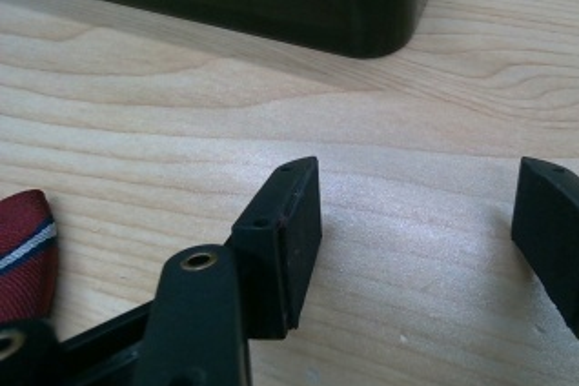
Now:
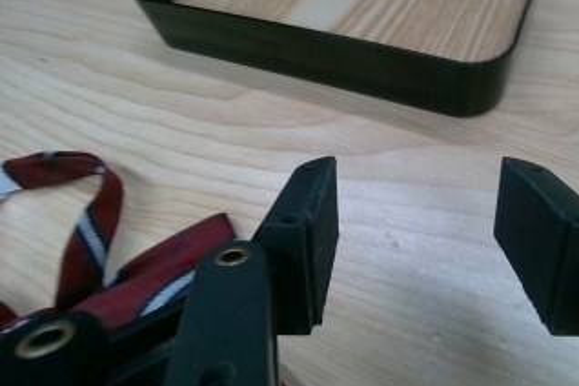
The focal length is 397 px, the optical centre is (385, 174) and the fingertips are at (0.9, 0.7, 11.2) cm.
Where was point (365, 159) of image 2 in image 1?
[239, 112]
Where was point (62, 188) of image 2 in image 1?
out of view
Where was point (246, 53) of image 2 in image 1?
out of view
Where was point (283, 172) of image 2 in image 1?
[132, 133]
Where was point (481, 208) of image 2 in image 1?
[383, 168]
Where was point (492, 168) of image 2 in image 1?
[398, 120]
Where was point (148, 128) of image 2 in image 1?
out of view
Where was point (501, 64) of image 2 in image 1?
out of view
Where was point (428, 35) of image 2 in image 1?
out of view
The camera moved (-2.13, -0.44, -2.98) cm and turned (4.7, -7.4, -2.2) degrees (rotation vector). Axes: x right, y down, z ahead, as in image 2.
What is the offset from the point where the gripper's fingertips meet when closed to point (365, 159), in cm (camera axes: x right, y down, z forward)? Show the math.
Match in image 1: (239, 112)
Lens distortion: small
Without the rotation = (239, 112) rotated by (-4.7, 7.4, 2.2) degrees = (298, 142)
Disparity in x = 298 - 365 = -67 px
Pixels from centre = 298 - 385 = -87 px
Depth = (focal length · move right - pixels from centre · move ahead) / disparity = (397 · (-2.13) - (-87) · (-2.98)) / (-67) = (-845.61 - 259.26) / (-67) = -1104.87 / (-67) = 16.5 cm
Right of the camera = (x - centre x) · depth / focal length = (365 - 385) · 16.5 / 397 = -0.8 cm
Down from the camera = (y - centre y) · depth / focal length = (159 - 174) · 16.5 / 397 = -0.6 cm
From the fingertips = (right, down, depth) - fingertips = (-0.8, -0.6, 16.5) - (0.9, 0.7, 11.2) = (-1.7, -1.3, 5.3) cm
Between the fingers? no
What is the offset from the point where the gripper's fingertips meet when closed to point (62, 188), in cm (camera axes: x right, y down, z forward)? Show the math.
Match in image 1: out of view, so can't triangulate
Depth ≈ 17.1 cm
Right of the camera = (x - centre x) · depth / focal length = (62 - 385) · 17.1 / 397 = -13.9 cm
Down from the camera = (y - centre y) · depth / focal length = (188 - 174) · 17.1 / 397 = 0.6 cm
From the fingertips = (right, down, depth) - fingertips = (-13.9, 0.6, 17.1) - (0.9, 0.7, 11.2) = (-14.8, -0.1, 5.9) cm
Between the fingers? no
